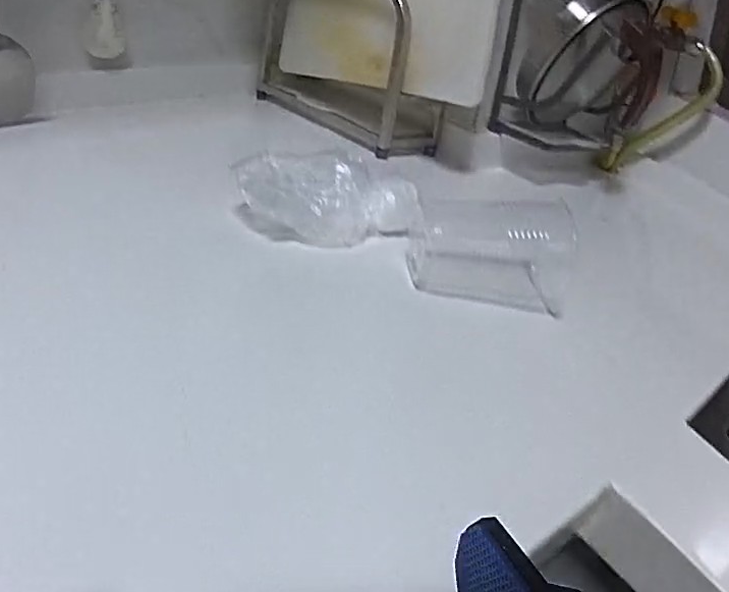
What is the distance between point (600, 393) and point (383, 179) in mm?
208

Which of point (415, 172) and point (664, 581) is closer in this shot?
point (664, 581)

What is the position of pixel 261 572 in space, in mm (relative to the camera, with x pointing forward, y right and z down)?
(191, -31, 91)

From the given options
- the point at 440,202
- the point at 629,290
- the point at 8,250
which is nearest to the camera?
the point at 8,250

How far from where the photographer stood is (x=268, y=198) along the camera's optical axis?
38.8cm

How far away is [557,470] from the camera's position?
273 mm

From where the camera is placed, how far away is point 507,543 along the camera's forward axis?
0.105 metres

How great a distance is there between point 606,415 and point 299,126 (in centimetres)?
45.3

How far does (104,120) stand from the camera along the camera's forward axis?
56.4 cm

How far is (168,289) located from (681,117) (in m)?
0.691

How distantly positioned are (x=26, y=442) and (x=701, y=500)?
0.319 metres

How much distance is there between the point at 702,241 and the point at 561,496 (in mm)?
539

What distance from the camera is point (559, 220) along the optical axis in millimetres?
567

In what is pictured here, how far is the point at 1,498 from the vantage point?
184mm

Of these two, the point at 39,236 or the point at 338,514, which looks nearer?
the point at 338,514

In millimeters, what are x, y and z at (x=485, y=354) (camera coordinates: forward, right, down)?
(341, 68, 31)

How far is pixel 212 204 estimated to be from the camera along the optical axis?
43.4cm

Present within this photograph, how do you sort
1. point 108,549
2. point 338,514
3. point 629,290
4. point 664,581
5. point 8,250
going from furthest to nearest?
point 629,290
point 8,250
point 664,581
point 338,514
point 108,549

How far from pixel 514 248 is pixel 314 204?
17.3cm

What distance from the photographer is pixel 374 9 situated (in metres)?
0.570

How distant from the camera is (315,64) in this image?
65.4 cm

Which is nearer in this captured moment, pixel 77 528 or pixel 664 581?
pixel 77 528

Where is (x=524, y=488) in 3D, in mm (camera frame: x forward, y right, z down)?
(257, 73, 80)
